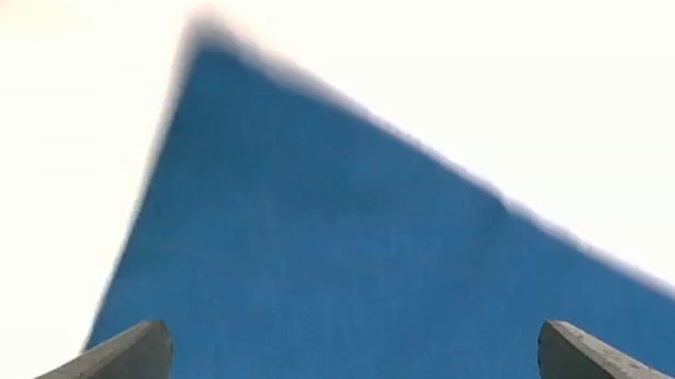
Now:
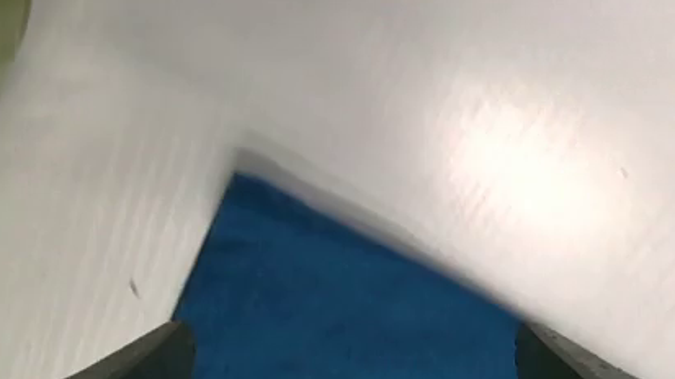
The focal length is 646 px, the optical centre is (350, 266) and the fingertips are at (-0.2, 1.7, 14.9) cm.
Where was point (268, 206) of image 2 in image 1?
[236, 80]
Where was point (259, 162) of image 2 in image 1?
[223, 36]
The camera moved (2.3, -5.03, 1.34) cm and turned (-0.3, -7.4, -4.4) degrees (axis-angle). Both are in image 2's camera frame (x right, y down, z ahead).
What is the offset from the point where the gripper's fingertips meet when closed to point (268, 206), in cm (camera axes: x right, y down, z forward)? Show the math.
Same point in image 1: (236, 80)
Lens distortion: small
With the camera's turn undone = (236, 80) rotated by (0.3, 7.4, 4.4) degrees = (335, 74)
Shift in y = 74 - 206 = -132 px
Pixels from centre = 74 - 266 = -192 px
Depth = (focal length × move down - pixels from centre × move ahead) / shift = (646 × (-5.03) - (-192) × 1.34) / (-132) = (-3249.38 - (-257.28)) / (-132) = -2992.1 / (-132) = 22.7 cm
Right of the camera = (x - centre x) × depth / focal length = (268 - 350) × 22.7 / 646 = -2.9 cm
Down from the camera = (y - centre y) × depth / focal length = (206 - 266) × 22.7 / 646 = -2.1 cm
From the fingertips = (right, down, depth) - fingertips = (-2.9, -2.1, 22.7) - (-0.2, 1.7, 14.9) = (-2.7, -3.8, 7.8) cm
Would closing now pinch that exact spot? no
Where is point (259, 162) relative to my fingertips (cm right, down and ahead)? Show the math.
Same point in image 1: (223, 36)
Lens distortion: small
With the camera's turn undone = (223, 36) rotated by (0.3, 7.4, 4.4) degrees = (326, 30)
Shift in y = 30 - 162 = -132 px
Pixels from centre = 30 - 266 = -236 px
Depth = (focal length × move down - pixels from centre × move ahead) / shift = (646 × (-5.03) - (-236) × 1.34) / (-132) = (-3249.38 - (-316.24)) / (-132) = -2933.14 / (-132) = 22.2 cm
Right of the camera = (x - centre x) × depth / focal length = (259 - 350) × 22.2 / 646 = -3.1 cm
Down from the camera = (y - centre y) × depth / focal length = (162 - 266) × 22.2 / 646 = -3.6 cm
From the fingertips = (right, down, depth) - fingertips = (-3.1, -3.6, 22.2) - (-0.2, 1.7, 14.9) = (-2.9, -5.3, 7.3) cm
Would closing now pinch that exact spot? no
